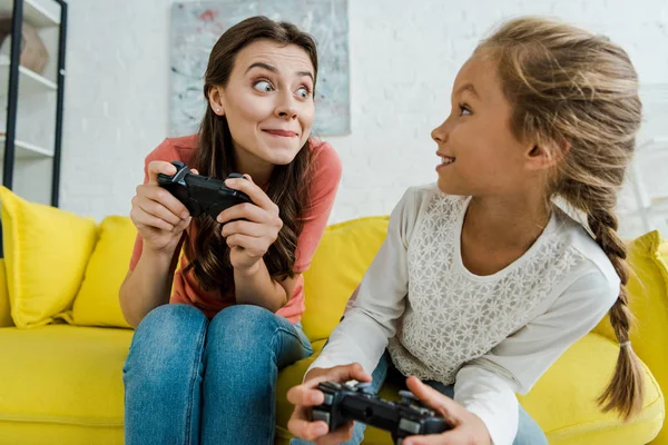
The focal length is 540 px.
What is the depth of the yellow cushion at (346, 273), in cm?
141.4
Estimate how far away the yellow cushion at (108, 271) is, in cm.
151.1
